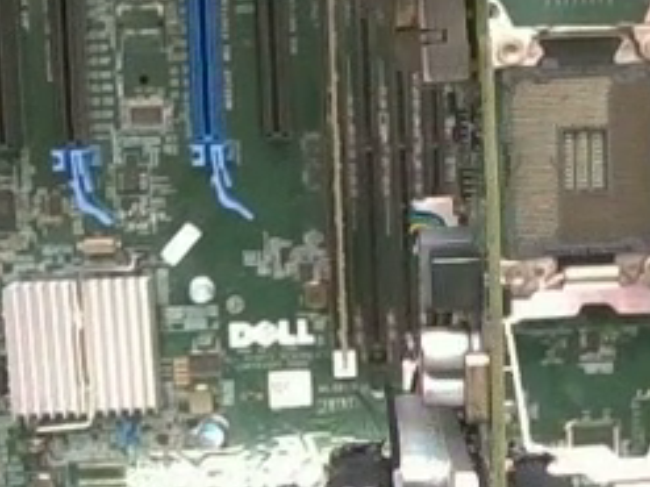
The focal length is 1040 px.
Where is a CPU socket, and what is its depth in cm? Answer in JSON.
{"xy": [603, 151], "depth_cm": 32.5}
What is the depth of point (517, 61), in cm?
31.8
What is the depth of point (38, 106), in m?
0.32
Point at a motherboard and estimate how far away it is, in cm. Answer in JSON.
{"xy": [169, 167], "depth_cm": 31.9}
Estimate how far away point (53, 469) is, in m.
0.32
